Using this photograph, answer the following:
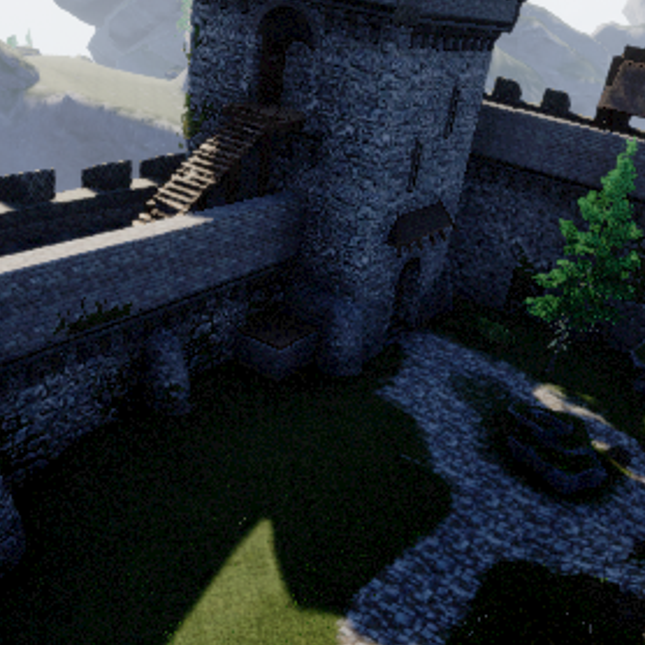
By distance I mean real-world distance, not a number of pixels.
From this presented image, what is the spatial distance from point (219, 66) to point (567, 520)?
2315 cm

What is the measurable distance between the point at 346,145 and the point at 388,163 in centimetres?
181

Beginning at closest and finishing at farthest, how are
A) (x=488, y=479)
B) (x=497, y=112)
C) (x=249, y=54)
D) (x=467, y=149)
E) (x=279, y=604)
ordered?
1. (x=279, y=604)
2. (x=488, y=479)
3. (x=249, y=54)
4. (x=467, y=149)
5. (x=497, y=112)

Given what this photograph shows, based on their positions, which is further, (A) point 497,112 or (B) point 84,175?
(A) point 497,112

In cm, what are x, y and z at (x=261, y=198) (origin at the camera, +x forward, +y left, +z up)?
(3115, 240, 481)

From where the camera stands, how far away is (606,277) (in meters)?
33.6

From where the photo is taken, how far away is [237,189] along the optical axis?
3237 cm

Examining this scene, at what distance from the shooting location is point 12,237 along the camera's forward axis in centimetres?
2553

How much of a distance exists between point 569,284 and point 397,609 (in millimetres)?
18123

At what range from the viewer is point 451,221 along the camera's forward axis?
37428 mm

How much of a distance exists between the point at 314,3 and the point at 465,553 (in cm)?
2081

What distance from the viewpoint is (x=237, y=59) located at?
107 ft

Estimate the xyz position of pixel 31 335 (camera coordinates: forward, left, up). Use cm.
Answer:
(2205, 838, -49)

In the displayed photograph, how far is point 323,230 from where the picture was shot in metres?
32.6

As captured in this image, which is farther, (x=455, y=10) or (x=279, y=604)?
(x=455, y=10)

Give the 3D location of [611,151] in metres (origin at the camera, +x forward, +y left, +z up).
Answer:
(38.38, -14.60, 8.34)

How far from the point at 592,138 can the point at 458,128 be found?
7.85 m

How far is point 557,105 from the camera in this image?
43.5m

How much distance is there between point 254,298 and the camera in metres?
32.4

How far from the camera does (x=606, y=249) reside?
107 ft

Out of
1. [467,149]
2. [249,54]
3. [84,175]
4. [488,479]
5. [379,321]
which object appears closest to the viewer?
[488,479]

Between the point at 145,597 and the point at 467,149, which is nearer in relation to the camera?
the point at 145,597

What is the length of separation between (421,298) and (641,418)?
12620mm
